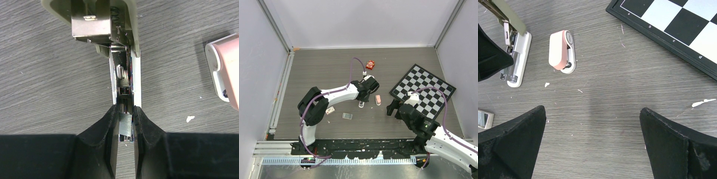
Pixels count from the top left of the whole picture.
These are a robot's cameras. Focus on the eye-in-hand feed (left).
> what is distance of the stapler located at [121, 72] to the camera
13.4 centimeters.
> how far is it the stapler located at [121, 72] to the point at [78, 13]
7.0 centimeters.
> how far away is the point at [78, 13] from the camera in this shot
6.9 centimeters.
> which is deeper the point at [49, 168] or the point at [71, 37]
The point at [71, 37].
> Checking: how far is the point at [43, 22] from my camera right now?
15.9 centimeters.
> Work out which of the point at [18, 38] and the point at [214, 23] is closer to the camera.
The point at [214, 23].
